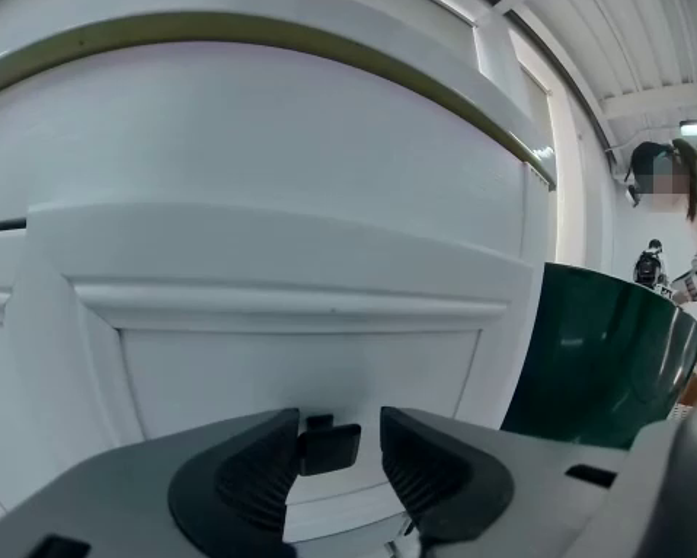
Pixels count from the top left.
So how far away from us is point 419,211 in this picture? In cm, please.
Answer:
~11.7 cm
Say the depth of point 344,187. In cm, please.
Answer:
~10.6 cm
What's the camera's distance to point 434,270? In cm, please.
Answer:
~11.1 cm
Under 14 cm from the camera, point 326,462? Write 1 for yes and 0 for no.
Answer:
1
How far away does point 138,254 sit from the point where this was shot? In cm, please.
Answer:
~6.4 cm
I'd like the distance from the camera to point 527,195. In cm, please.
Answer:
~15.1 cm
In this picture, how far from the camera is point 140,325? In cm, please.
Answer:
~6.5 cm
